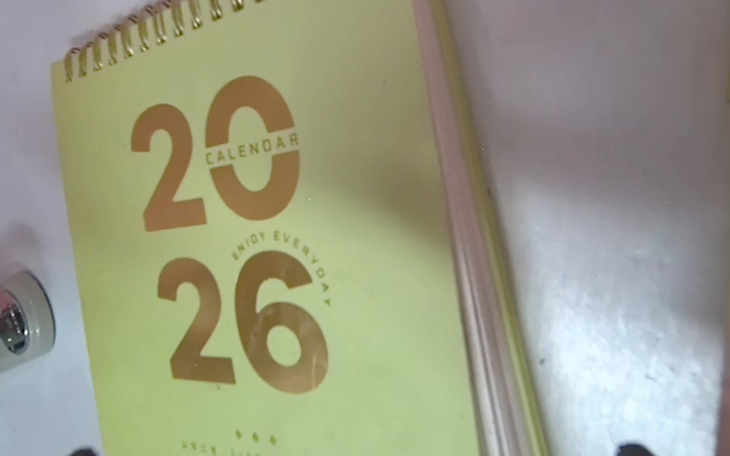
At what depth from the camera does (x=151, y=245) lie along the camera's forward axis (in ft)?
0.62

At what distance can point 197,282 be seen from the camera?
17.9 cm

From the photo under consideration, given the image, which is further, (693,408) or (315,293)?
(315,293)

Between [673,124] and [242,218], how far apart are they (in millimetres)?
109

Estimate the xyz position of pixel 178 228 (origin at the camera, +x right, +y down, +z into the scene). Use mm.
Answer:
(-57, -1, 179)

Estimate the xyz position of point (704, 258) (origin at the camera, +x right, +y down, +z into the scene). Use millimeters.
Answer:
(67, 5, 118)

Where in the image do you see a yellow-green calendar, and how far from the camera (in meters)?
(261, 212), 0.160 meters

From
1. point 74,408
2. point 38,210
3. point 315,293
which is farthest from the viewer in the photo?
point 74,408

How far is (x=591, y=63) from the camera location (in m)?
0.12

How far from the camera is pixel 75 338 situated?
0.873 feet

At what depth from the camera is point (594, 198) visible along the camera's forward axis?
128 mm

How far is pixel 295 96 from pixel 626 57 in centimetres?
7.7

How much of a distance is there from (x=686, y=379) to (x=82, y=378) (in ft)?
0.80

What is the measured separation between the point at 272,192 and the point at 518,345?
0.07 metres

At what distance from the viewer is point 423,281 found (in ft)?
0.45

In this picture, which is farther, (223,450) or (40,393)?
(40,393)

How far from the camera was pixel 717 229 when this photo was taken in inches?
4.52

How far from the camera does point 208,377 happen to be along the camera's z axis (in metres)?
0.18
